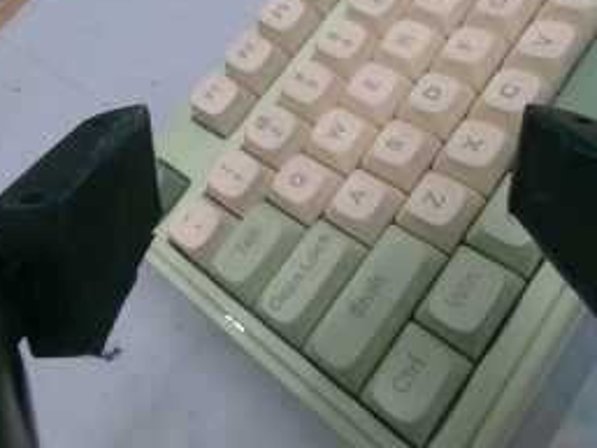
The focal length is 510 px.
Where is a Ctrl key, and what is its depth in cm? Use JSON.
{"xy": [419, 377], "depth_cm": 11.3}
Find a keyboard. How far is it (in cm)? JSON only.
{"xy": [477, 3], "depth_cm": 15.6}
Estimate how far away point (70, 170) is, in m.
0.078
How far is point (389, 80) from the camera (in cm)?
15.5
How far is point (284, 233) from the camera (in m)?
0.143
